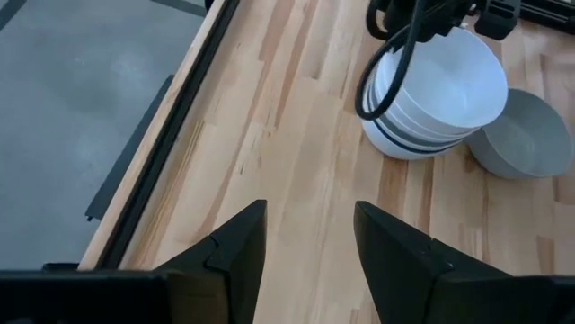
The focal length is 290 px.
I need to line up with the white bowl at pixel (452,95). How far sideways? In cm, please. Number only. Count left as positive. -21.0
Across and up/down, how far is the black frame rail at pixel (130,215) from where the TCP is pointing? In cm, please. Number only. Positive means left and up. [+22.0, -13.8]
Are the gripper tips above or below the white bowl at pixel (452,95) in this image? below
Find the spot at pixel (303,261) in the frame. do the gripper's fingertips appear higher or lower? higher
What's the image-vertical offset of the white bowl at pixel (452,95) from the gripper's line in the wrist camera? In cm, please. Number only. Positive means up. +0.9
